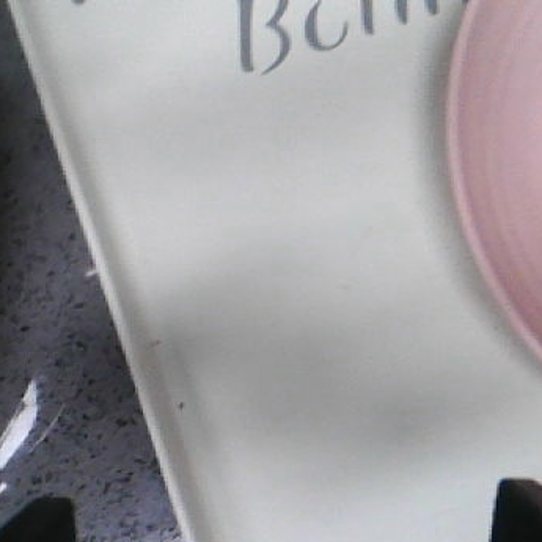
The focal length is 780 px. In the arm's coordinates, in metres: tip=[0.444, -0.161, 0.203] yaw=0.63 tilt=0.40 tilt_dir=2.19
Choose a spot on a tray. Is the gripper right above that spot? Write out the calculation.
Tray: at (344, 396)
Going straight down, the gripper lands at: (269, 447)
Offset right in the picture ≈ 0.024 m
Offset up in the picture ≈ 0.016 m
Picture right, in the arm's axes = (cos(yaw), sin(yaw)) = (cos(0.63), sin(0.63)) = (0.808, 0.589)
Picture up, in the arm's axes = (-sin(yaw), cos(yaw)) = (-0.589, 0.808)
Move = offset right × picture right + offset up × picture up = 0.024 × (0.808, 0.589) + 0.016 × (-0.589, 0.808) = (0.010, 0.027) m
New position = tip + move = (0.444, -0.161) + (0.010, 0.027) = (0.454, -0.134) m
Distance to move = √(0.010² + 0.027²) = 0.029 m
Lined up (within 0.02 m)? 0.029 ≥ 0.02, so no
